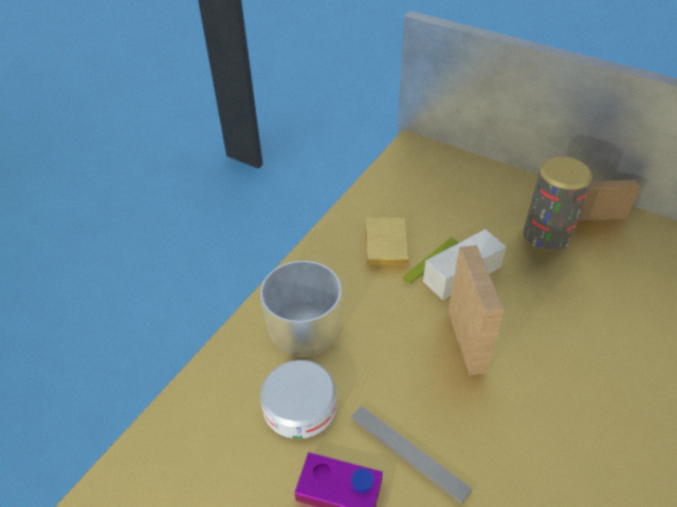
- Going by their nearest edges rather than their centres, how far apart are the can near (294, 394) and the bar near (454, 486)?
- 18 mm
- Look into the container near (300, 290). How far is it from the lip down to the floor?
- 72 mm
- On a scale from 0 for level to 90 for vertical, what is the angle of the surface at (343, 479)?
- 0 deg
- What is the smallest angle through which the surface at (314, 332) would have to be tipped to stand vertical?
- 1 deg
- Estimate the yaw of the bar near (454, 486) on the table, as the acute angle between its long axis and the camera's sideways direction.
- 41 deg
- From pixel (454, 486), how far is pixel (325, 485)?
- 133 mm
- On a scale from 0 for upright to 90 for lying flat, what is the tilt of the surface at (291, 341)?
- 4 deg
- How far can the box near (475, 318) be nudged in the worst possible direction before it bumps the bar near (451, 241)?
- 66 mm
